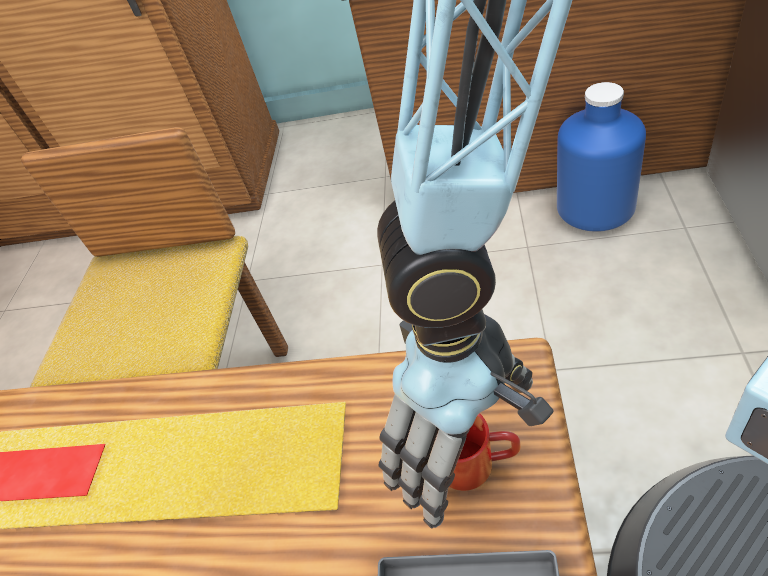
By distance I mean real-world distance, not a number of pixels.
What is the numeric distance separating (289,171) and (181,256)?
1.106m

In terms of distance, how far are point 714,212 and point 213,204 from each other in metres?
1.580

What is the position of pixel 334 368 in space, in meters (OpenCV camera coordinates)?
(-0.076, 0.124, 0.936)

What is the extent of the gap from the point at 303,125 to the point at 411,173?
259.9cm

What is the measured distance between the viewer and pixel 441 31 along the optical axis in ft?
1.016

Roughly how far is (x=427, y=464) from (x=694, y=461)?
1157mm

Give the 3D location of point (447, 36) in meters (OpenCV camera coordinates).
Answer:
(0.033, -0.129, 0.312)

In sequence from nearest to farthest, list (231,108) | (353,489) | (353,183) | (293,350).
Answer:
(353,489) < (293,350) < (231,108) < (353,183)

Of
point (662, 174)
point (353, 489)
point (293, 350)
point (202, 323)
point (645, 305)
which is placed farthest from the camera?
point (662, 174)

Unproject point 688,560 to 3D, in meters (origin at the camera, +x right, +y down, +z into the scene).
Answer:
(0.530, 0.475, 1.059)

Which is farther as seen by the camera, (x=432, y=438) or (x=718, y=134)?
(x=718, y=134)

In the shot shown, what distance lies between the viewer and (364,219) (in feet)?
7.589

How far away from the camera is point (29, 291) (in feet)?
7.938

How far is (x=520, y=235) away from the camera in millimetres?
2094

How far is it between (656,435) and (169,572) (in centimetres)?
122.1

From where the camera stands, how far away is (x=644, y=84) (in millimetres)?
1906

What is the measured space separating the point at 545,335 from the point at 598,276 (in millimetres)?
285

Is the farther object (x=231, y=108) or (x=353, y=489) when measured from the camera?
(x=231, y=108)

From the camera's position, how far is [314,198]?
8.078 feet

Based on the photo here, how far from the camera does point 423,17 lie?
364 millimetres

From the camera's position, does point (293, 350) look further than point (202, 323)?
Yes

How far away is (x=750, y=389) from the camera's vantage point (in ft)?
1.451

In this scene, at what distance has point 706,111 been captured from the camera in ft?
6.463
